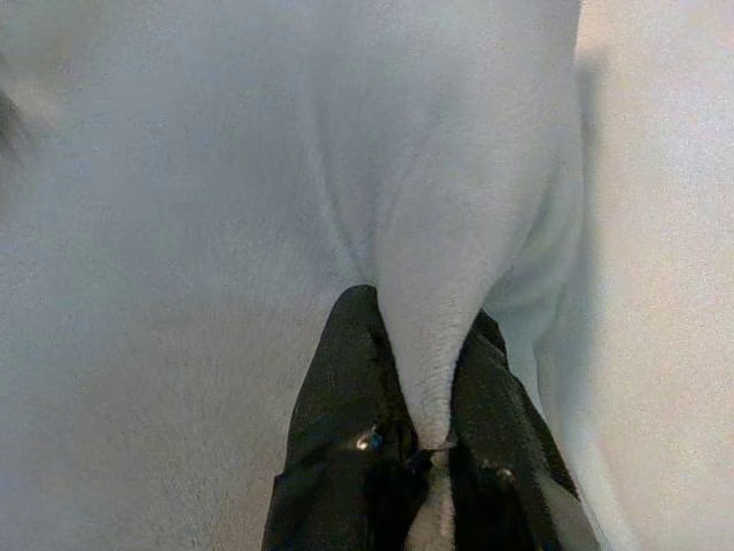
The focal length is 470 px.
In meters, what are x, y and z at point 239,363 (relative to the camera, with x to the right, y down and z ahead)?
(-0.026, 0.019, 0.097)

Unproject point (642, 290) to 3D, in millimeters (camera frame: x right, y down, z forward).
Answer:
(124, 8, 206)

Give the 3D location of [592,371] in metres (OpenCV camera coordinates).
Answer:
(0.094, 0.041, 0.191)

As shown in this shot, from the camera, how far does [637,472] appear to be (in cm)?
16.6

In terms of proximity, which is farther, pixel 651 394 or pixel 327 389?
pixel 651 394

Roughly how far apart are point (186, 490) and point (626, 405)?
6.47 inches

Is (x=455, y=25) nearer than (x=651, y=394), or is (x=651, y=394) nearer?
(x=455, y=25)

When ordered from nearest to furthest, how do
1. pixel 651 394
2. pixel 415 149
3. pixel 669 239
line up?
pixel 415 149
pixel 651 394
pixel 669 239

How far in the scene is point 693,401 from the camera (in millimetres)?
173

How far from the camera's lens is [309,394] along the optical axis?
67mm

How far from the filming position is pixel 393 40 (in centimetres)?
9.8

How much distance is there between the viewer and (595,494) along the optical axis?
166mm

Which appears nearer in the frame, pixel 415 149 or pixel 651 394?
pixel 415 149

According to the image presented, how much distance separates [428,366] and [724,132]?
0.27 m

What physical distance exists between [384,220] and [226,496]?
0.192 feet

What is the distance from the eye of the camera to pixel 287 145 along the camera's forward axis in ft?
0.35

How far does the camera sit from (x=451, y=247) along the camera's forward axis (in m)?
0.07

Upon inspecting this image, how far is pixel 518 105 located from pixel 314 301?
5.5 cm

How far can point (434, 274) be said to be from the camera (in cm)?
7.2

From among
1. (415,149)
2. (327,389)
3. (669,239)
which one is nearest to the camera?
(327,389)

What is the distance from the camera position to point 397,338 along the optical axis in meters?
0.07

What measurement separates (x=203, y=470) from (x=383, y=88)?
83mm
